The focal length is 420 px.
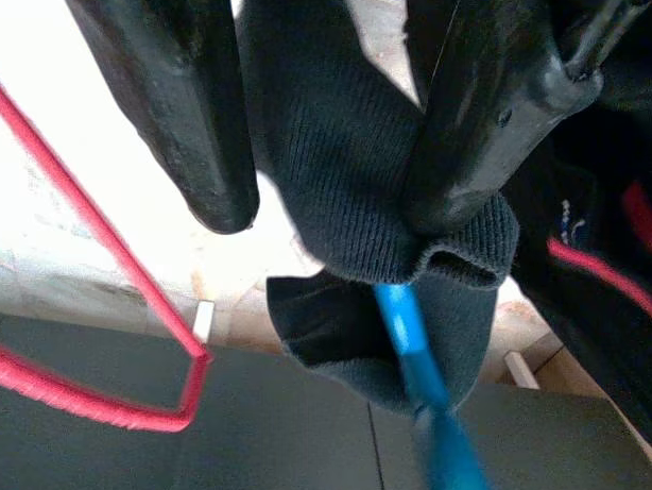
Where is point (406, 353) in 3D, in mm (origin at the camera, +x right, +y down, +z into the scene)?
(25, 34, 132)

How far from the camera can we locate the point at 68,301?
1062 millimetres

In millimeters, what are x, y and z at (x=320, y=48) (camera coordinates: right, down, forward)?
(-2, -52, 112)

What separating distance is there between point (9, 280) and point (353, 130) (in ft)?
3.95

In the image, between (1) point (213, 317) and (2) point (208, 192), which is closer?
(2) point (208, 192)

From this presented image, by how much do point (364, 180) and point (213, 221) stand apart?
34 millimetres

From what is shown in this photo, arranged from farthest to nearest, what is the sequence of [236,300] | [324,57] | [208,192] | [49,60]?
1. [236,300]
2. [49,60]
3. [324,57]
4. [208,192]

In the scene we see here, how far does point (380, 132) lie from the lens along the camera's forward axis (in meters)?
0.10

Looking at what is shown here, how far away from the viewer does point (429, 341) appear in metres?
0.13

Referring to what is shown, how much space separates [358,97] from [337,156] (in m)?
0.02

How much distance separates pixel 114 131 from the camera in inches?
32.53

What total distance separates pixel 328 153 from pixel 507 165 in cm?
4.2

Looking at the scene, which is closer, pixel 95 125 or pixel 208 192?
pixel 208 192

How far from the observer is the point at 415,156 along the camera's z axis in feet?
0.27

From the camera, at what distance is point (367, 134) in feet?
0.32

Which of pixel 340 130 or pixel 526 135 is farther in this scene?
pixel 340 130

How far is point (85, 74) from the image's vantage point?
2.506 feet

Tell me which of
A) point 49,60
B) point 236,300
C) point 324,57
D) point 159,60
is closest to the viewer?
point 159,60

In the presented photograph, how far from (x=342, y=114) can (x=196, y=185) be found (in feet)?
0.14

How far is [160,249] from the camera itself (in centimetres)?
98.9

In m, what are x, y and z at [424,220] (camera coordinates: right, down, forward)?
(0.020, -0.005, 0.085)

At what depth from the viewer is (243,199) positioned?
0.279 feet
